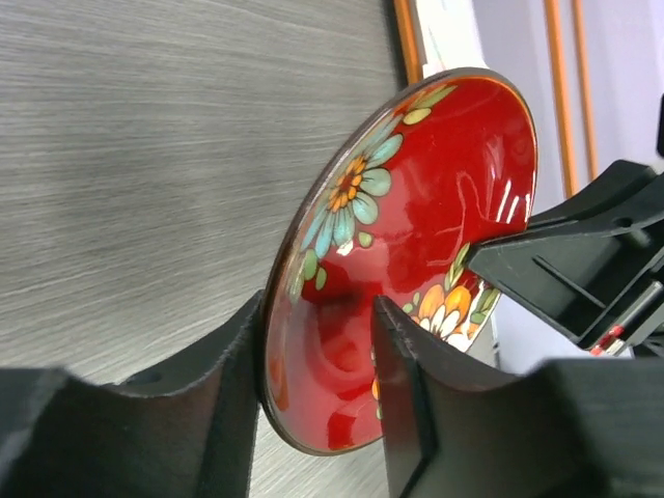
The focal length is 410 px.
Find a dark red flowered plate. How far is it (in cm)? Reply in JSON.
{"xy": [432, 178], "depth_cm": 16.2}
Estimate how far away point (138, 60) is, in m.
0.247
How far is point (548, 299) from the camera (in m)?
0.215
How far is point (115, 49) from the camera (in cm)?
23.7
